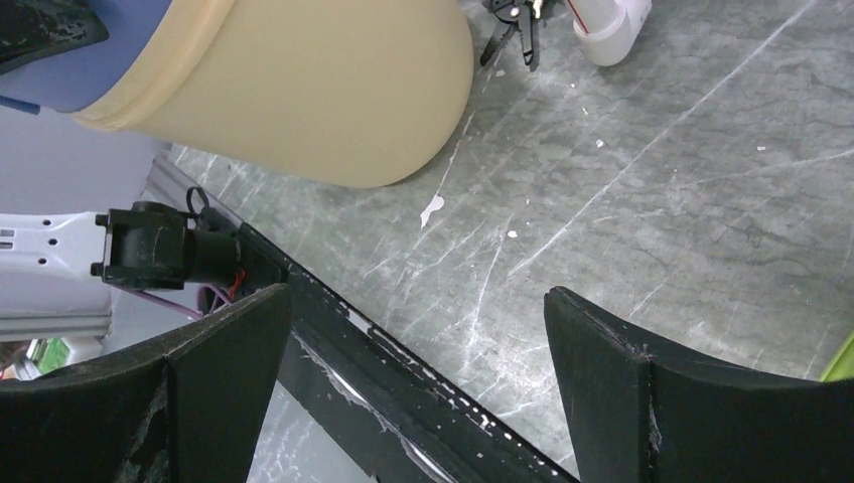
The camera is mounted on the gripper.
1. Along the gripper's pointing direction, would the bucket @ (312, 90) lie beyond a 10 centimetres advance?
yes
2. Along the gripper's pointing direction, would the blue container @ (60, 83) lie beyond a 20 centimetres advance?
no
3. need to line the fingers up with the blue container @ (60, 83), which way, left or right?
left
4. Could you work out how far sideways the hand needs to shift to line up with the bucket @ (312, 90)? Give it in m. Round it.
left by 0.07
